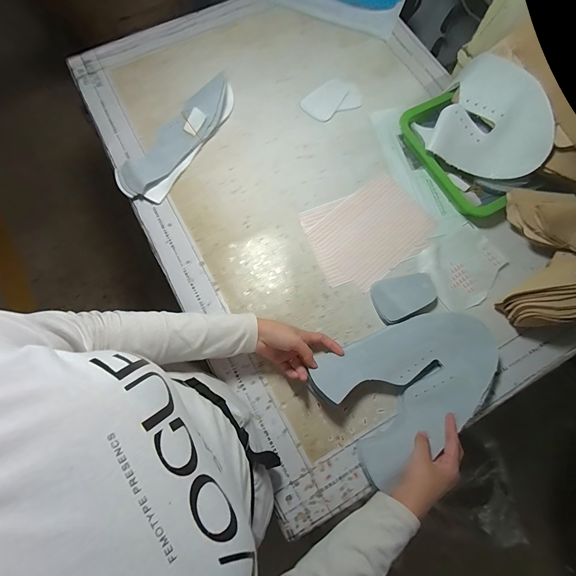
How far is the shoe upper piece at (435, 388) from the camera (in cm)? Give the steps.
Edges: (357, 445), (499, 357)
Physical size ≈ 25.8 cm
Size in the image = √((499 − 357)² + (445 − 357)²) = 167 px
Focal length ≈ 320 px
Depth = focal length × physical size ÷ size in the image = 320 × 25.8 ÷ 167 = 49.4 cm
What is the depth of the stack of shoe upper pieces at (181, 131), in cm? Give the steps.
Edges: (126, 197), (233, 95)
Physical size ≈ 28.6 cm
Size in the image = √((233 − 126)² + (197 − 95)²) = 148 px
Depth = focal length × physical size ÷ size in the image = 320 × 28.6 ÷ 148 = 61.8 cm
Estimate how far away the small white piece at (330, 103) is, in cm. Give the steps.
Edges: (304, 111), (357, 88)
Physical size ≈ 12.1 cm
Size in the image = √((357 − 304)² + (111 − 88)²) = 58 px
Depth = focal length × physical size ÷ size in the image = 320 × 12.1 ÷ 58 = 66.8 cm
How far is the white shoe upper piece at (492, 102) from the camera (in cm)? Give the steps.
Edges: (519, 65), (469, 174)
Physical size ≈ 20.6 cm
Size in the image = √((519 − 469)² + (174 − 65)²) = 120 px
Depth = focal length × physical size ÷ size in the image = 320 × 20.6 ÷ 120 = 54.9 cm
